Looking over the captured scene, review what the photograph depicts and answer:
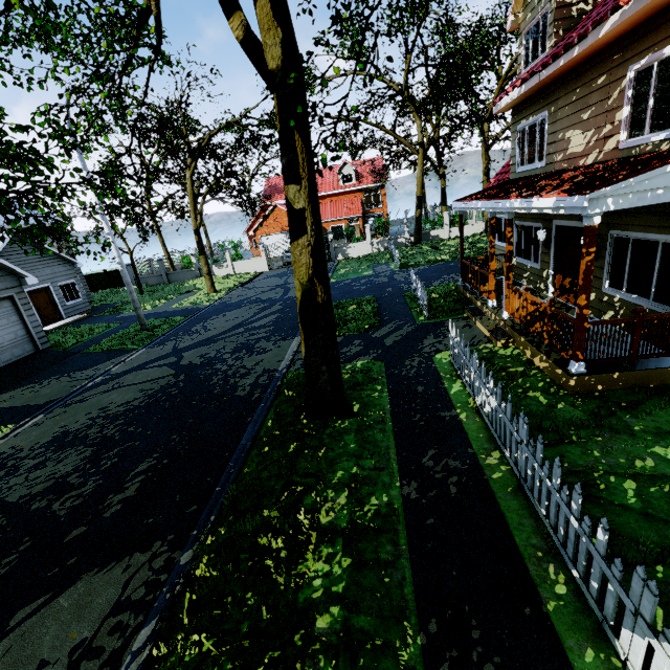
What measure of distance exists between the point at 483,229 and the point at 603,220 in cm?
2253

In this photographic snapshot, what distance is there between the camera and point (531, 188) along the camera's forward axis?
297 inches

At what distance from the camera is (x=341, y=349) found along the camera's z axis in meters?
10.3

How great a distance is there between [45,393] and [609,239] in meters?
16.4

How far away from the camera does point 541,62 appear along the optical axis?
28.2ft

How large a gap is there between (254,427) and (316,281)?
3.44 metres

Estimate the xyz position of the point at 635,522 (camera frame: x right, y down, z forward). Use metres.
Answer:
(3.45, 2.16, 3.84)

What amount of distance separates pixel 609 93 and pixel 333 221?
113ft

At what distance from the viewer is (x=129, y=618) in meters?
3.94

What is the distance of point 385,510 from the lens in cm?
462

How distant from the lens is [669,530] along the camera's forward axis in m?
3.70

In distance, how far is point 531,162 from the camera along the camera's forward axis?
34.6 feet

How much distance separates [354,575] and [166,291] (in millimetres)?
26845

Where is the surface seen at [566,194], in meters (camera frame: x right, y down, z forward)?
(3.76, -2.28, 5.43)

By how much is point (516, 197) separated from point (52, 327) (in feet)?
77.8

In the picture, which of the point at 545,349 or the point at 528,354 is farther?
the point at 528,354

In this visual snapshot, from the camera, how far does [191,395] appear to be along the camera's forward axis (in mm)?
9164

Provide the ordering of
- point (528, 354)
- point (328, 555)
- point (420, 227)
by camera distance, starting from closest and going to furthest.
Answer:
1. point (328, 555)
2. point (528, 354)
3. point (420, 227)

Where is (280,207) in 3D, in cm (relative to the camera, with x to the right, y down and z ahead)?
(-591, -1368, 3603)

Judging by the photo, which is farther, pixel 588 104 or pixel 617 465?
pixel 588 104

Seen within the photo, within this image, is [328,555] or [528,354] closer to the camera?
[328,555]

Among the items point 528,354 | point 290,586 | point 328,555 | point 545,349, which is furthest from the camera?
point 528,354

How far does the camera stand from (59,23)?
1143 centimetres
